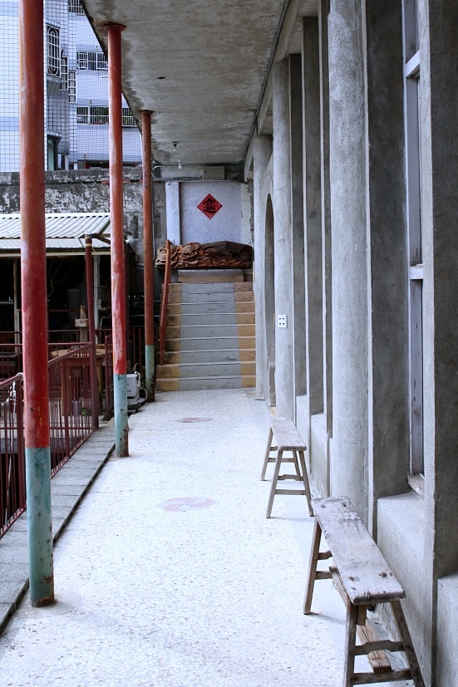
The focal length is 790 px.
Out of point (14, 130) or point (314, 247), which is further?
point (14, 130)

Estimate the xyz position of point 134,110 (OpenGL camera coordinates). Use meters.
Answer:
(-1.40, 3.46, -11.71)

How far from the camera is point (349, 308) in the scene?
419cm

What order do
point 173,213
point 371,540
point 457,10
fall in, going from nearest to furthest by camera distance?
point 457,10
point 371,540
point 173,213

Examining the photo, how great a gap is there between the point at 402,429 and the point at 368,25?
198 cm

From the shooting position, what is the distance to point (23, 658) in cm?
364

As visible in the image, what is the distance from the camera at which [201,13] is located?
7.48 metres

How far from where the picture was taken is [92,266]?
12404mm

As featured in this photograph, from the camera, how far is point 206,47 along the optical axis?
8.52 meters

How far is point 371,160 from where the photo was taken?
12.4 feet

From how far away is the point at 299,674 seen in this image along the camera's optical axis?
11.0ft

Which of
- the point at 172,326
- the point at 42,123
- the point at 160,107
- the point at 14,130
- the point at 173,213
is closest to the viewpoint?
the point at 42,123

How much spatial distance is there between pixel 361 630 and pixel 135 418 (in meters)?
7.32

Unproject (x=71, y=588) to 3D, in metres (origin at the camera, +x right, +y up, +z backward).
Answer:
(-0.85, -1.34, -4.45)

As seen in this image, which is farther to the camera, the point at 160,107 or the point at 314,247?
the point at 160,107

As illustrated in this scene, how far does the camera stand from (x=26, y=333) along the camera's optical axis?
4218mm

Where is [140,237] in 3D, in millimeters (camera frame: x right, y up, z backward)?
(-1837, 2223, -16510)

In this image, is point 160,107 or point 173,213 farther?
point 173,213

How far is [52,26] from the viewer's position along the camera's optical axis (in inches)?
1101

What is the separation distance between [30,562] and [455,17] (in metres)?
3.29

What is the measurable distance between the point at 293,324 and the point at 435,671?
5205 millimetres

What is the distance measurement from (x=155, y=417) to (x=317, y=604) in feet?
20.7

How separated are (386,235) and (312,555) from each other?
5.16ft
